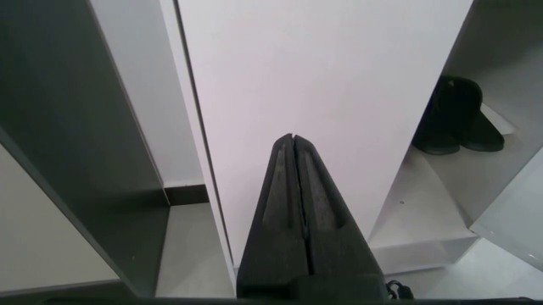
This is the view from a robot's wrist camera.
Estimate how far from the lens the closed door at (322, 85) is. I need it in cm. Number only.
28.0
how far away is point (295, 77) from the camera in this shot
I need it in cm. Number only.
27.0
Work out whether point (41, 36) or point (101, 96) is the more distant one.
point (101, 96)
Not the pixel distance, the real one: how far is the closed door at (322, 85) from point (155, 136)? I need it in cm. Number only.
48.2
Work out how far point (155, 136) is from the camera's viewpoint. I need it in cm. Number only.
63.9
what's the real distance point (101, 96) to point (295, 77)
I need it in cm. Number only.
36.6
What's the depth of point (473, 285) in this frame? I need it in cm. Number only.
63.4
